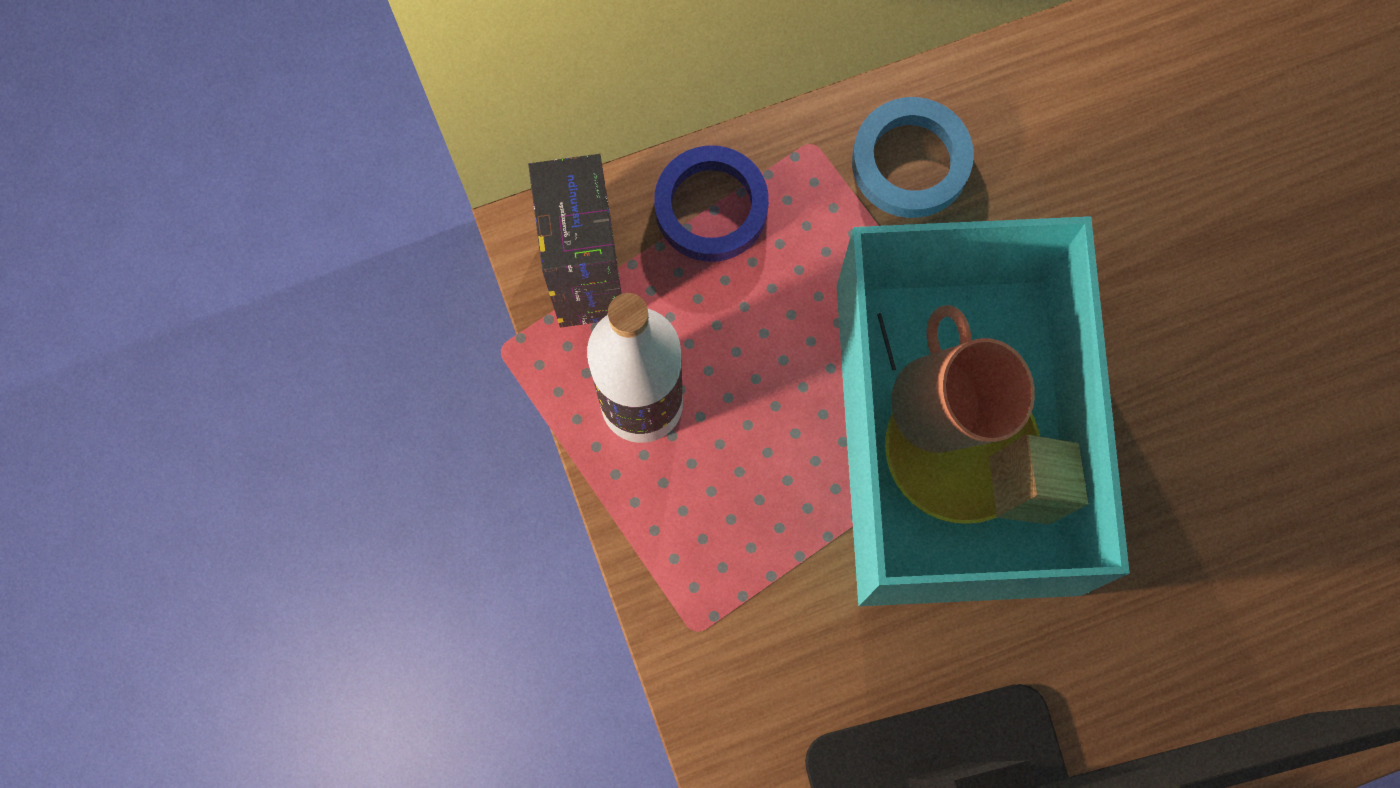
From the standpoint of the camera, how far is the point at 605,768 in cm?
223.9

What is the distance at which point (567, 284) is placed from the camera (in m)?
1.383

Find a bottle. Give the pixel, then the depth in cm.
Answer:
(636, 370), 127.5 cm

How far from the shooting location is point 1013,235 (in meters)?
1.376

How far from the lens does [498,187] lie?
2.281 meters

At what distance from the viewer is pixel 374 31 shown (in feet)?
8.169

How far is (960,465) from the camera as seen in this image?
1.472 meters

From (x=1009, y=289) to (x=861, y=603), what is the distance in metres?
0.331

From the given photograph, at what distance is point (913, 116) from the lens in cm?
153.6

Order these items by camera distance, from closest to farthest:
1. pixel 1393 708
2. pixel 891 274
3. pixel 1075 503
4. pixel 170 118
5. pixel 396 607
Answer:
pixel 1393 708 < pixel 1075 503 < pixel 891 274 < pixel 396 607 < pixel 170 118

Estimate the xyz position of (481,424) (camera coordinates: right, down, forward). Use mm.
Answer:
(-318, 44, 2349)

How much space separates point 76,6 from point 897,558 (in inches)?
67.63

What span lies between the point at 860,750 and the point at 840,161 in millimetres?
551

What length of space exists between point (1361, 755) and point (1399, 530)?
20.6 cm

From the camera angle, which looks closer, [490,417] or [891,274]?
[891,274]

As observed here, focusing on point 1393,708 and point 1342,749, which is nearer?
point 1342,749

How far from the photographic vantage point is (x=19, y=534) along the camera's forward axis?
2.312 metres

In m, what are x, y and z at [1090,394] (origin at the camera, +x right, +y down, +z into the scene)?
(0.329, 0.000, 1.361)
